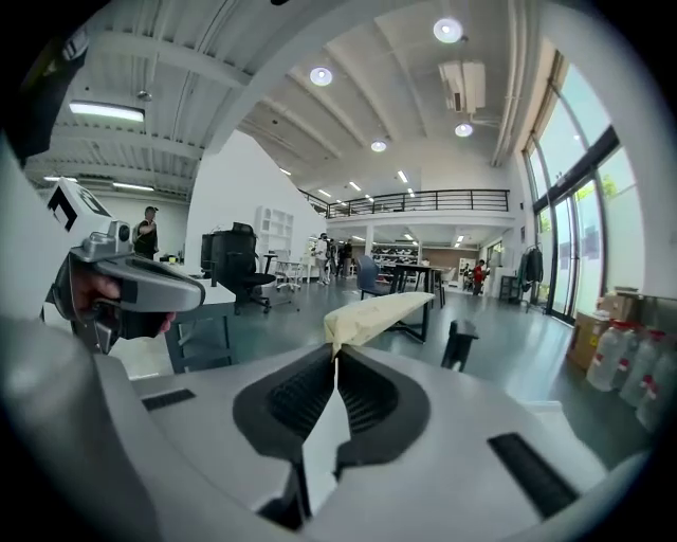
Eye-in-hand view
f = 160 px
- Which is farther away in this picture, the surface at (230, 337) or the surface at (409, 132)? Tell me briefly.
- It's the surface at (409, 132).
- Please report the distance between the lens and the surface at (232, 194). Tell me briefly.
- That's 272 centimeters.
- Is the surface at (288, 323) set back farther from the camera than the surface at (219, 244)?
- no
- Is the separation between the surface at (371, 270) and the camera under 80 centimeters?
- no
